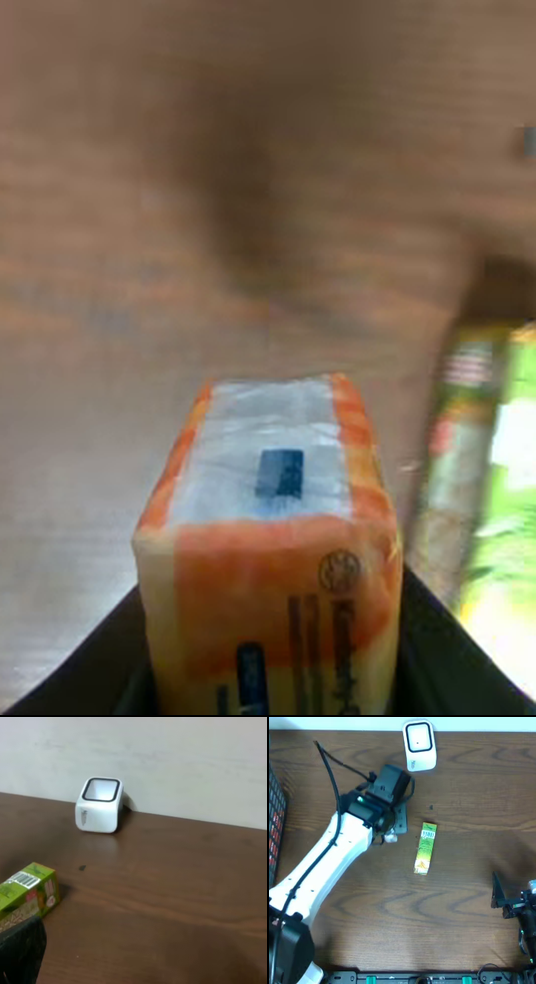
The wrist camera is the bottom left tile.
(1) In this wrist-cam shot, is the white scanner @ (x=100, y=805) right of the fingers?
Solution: Nope
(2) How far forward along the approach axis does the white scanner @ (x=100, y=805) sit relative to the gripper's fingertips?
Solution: 40.4 centimetres
